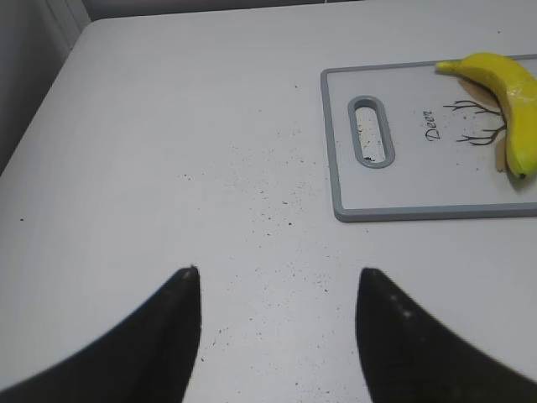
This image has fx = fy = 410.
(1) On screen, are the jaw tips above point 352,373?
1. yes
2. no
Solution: 1.
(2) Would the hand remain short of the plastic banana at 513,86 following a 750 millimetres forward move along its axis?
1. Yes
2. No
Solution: 2.
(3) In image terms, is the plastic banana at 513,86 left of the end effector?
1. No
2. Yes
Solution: 1.
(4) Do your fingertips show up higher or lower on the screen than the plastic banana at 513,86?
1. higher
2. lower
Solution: 2.
